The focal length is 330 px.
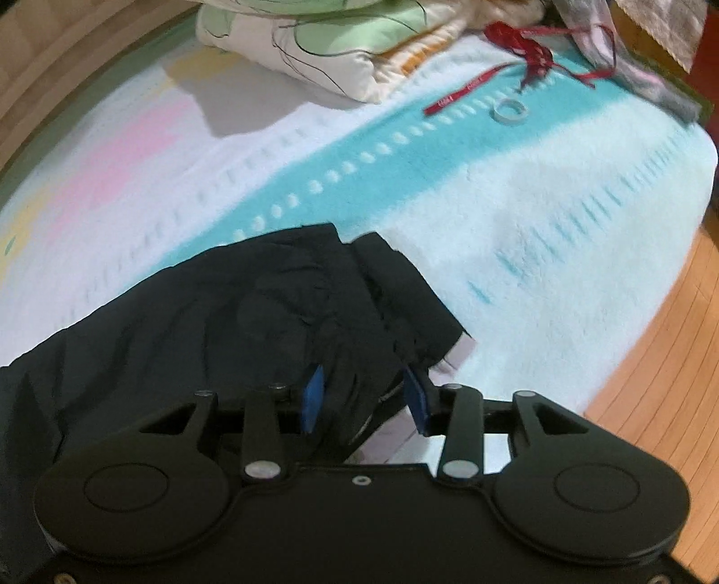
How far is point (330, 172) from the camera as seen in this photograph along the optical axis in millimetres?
234

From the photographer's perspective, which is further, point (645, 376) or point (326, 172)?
point (326, 172)

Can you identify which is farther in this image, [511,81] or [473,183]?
[511,81]

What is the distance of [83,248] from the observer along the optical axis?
0.265 meters

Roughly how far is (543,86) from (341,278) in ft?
0.930

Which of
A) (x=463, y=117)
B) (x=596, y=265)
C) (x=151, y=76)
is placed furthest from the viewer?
(x=151, y=76)

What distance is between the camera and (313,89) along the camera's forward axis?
0.948 ft

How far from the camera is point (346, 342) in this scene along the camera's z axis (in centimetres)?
15.3

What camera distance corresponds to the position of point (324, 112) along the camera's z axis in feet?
0.880

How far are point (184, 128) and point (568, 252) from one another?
1.293 feet

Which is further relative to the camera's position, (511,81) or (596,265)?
(511,81)

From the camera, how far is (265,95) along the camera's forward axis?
303 millimetres

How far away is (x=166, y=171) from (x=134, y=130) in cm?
18.5

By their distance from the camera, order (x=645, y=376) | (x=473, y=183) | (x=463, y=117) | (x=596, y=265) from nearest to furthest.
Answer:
(x=645, y=376)
(x=596, y=265)
(x=473, y=183)
(x=463, y=117)

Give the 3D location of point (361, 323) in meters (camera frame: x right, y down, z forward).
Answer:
(-0.001, 0.012, 0.155)

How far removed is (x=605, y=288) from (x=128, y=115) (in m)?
0.648

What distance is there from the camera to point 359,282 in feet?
0.534

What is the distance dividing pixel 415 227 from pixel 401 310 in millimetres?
68

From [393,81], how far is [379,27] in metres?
0.057

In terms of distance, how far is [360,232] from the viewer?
0.207 metres

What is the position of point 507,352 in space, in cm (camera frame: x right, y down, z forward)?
(7.5, 2.8, 16.2)

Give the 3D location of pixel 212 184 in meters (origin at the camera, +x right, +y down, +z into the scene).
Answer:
(-0.129, -0.097, 0.254)

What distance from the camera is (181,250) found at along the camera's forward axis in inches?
9.01
